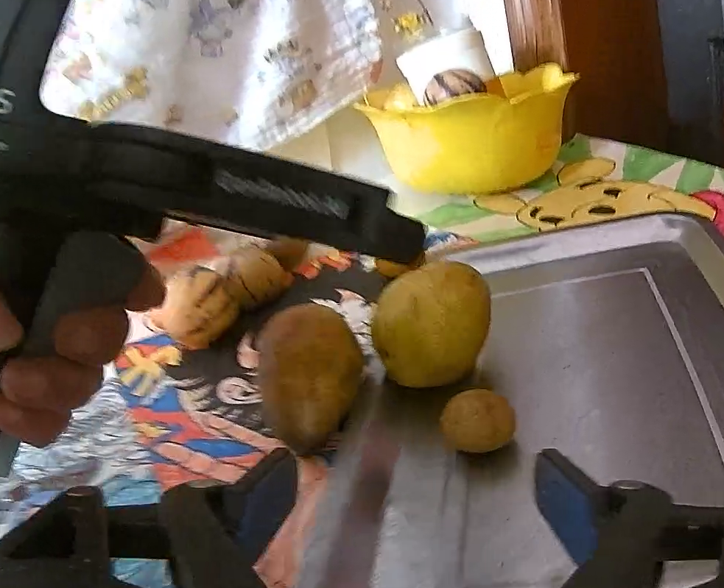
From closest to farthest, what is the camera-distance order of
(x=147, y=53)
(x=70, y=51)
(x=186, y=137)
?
(x=186, y=137)
(x=70, y=51)
(x=147, y=53)

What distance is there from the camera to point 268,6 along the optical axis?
0.484 m

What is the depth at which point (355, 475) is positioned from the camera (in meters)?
0.211

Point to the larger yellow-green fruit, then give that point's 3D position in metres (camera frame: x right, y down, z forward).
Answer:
[432, 323], at (0.032, 0.013, 0.249)

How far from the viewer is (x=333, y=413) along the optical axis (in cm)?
24.0

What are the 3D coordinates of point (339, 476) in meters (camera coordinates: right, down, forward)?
(-0.010, 0.072, 0.211)

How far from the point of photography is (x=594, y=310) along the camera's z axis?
27.9cm

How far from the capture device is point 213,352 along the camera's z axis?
0.353m

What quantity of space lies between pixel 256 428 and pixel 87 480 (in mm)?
98

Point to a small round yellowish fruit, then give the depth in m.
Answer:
[478, 420], 0.205 m

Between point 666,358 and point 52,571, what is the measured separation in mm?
249

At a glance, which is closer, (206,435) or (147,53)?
(206,435)

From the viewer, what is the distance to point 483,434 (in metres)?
0.203

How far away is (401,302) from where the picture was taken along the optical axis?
258 mm

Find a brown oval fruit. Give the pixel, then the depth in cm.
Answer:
(311, 376), 24.0 cm

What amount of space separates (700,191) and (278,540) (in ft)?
1.403

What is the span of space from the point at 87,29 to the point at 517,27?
45.2 centimetres

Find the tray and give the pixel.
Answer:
(668,349)

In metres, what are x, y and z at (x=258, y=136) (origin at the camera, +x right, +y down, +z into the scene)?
(-0.103, -0.154, 0.517)

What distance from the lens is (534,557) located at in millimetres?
163

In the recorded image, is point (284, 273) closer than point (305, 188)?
No
